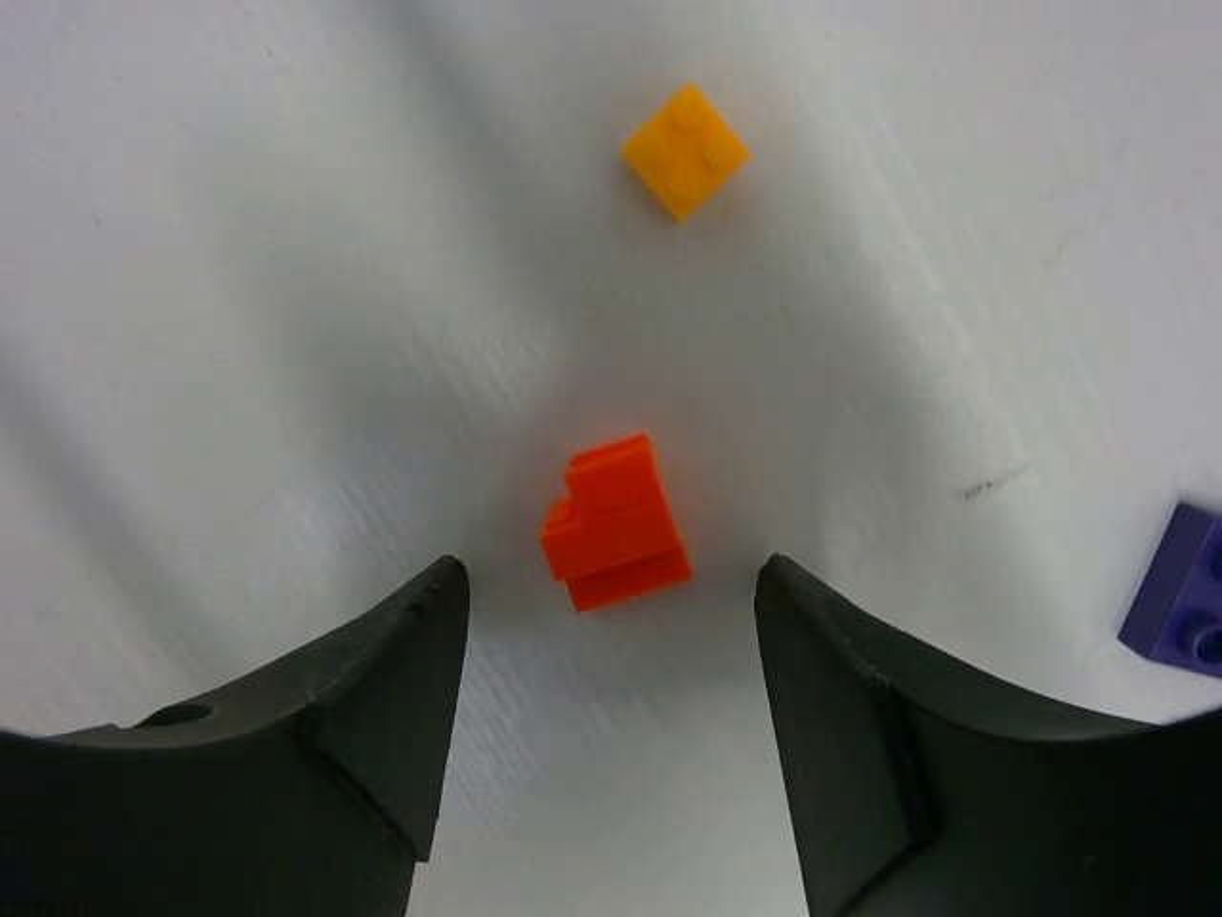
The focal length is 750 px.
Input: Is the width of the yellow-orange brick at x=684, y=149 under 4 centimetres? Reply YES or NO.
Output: YES
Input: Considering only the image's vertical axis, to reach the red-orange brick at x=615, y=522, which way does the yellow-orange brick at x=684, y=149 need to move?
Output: down
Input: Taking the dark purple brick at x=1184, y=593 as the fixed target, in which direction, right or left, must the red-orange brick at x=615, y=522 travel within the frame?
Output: right
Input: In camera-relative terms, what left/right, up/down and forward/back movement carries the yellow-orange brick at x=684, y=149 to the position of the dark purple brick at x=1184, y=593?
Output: 9.8 centimetres to the right, 7.7 centimetres down, 1.8 centimetres forward
